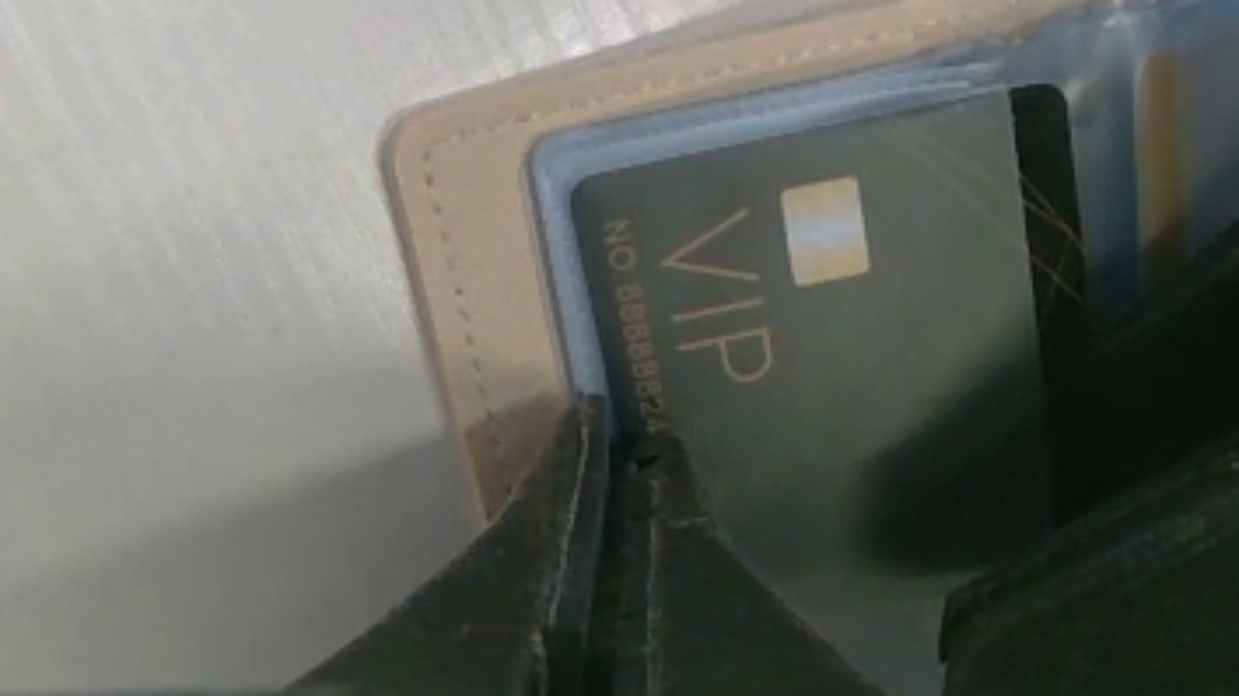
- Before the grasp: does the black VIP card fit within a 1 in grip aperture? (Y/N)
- N
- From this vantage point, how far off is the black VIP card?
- 5.9 in
